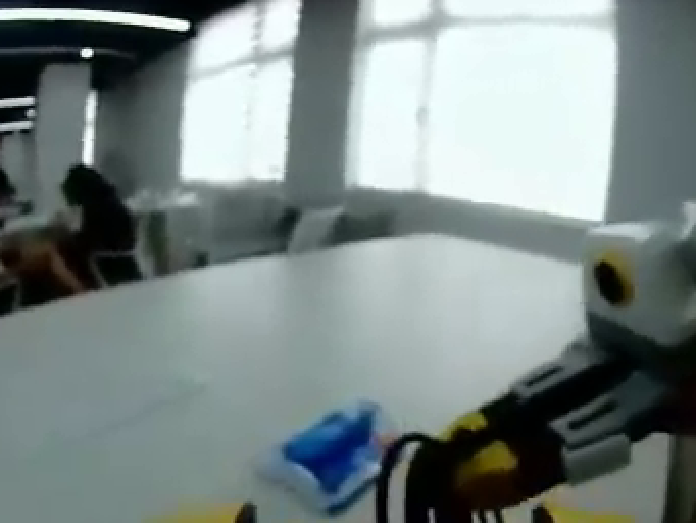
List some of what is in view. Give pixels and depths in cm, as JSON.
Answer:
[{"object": "blue snack packet", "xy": [333, 454], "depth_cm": 39.1}]

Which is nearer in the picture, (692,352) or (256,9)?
(692,352)

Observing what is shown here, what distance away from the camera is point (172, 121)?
4533 millimetres

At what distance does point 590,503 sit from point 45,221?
10.680 ft

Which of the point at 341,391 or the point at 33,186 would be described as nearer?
the point at 341,391

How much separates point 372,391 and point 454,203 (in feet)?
7.286

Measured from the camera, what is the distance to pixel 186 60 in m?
4.336

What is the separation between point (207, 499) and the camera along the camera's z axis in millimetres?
342

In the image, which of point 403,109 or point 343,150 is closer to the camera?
point 403,109

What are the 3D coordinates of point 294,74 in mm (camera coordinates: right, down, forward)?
(-452, -1527, 3295)

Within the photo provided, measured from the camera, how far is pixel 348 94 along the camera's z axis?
9.797 ft

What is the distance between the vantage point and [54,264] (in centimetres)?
196.6

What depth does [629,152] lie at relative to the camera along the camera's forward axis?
186.0 cm

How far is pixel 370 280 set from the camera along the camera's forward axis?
118.0cm

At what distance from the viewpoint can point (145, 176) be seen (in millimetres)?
4919

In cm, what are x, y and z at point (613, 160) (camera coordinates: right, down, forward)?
(135.8, -58.0, 192.8)

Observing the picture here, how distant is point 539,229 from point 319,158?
1700mm

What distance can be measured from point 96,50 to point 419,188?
440.6 cm
